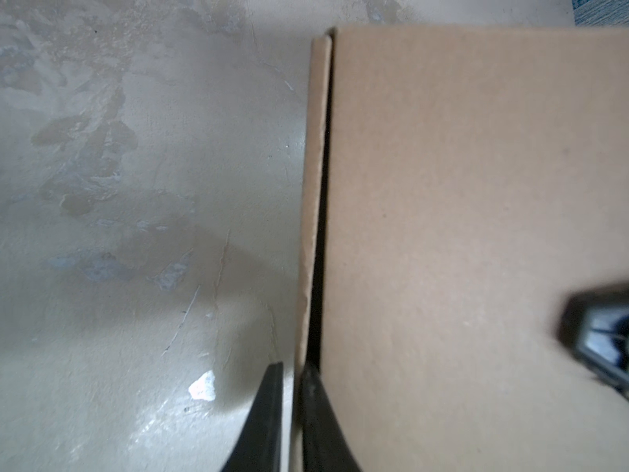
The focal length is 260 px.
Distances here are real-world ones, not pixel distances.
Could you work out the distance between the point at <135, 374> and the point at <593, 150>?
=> approximately 22.3 cm
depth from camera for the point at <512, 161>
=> approximately 8.7 cm
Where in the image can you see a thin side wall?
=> <311, 205>
